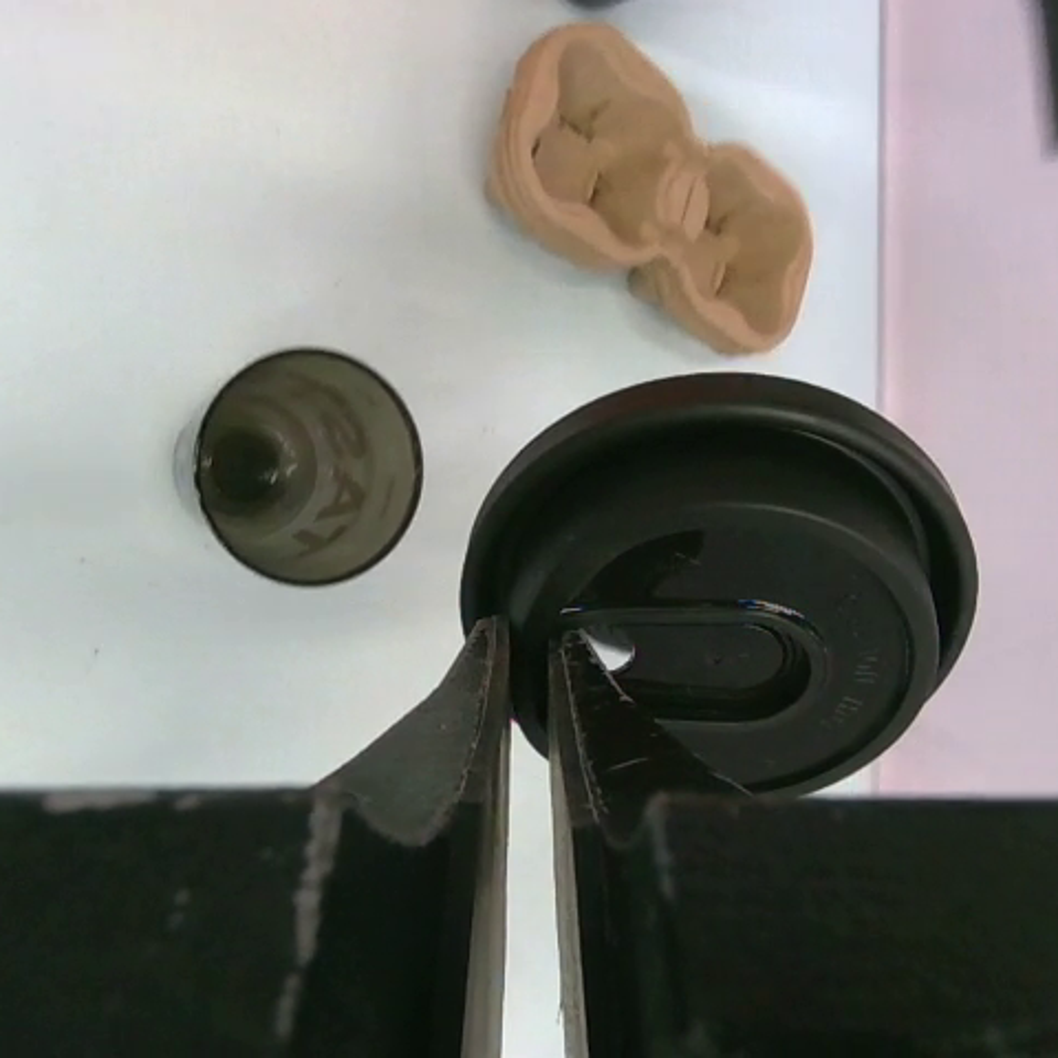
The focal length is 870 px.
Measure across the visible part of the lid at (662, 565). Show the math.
Physical size ≈ 8.7 cm
Edge pixels: (472, 530), (970, 623)
Size in the image = √((970 − 472)² + (623 − 530)²) = 507 px
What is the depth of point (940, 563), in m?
0.145
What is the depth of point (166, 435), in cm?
37.4
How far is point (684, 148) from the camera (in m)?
0.459
